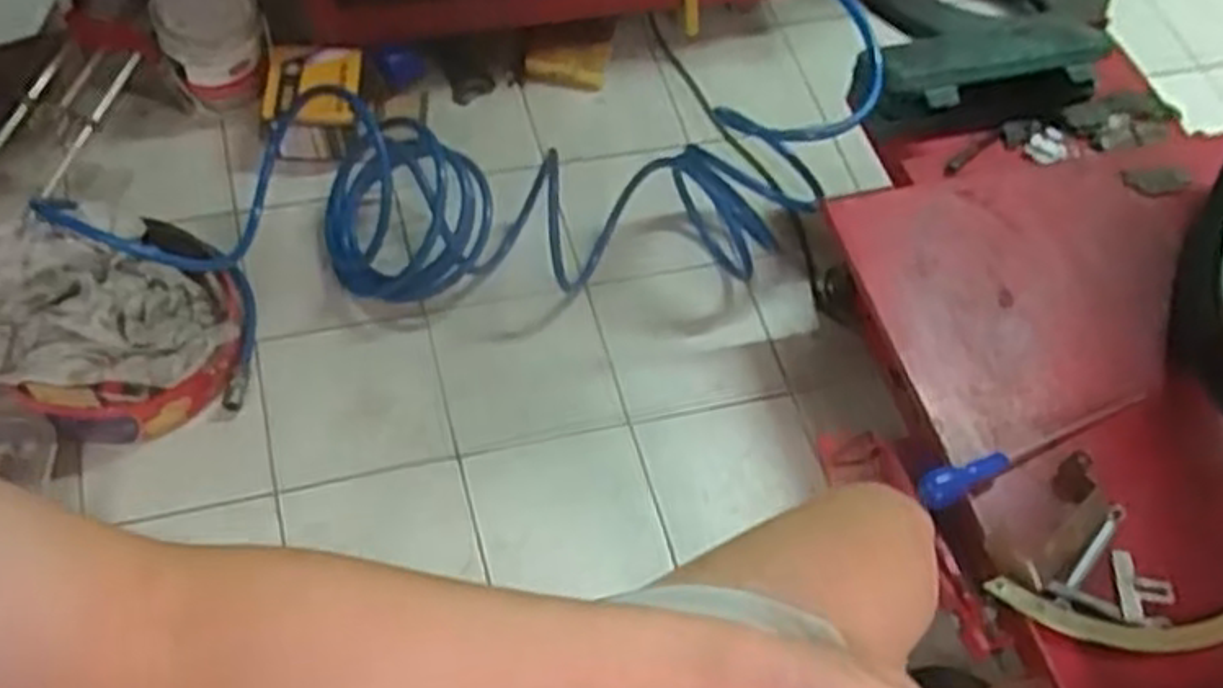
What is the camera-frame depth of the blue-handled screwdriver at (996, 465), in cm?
95.0
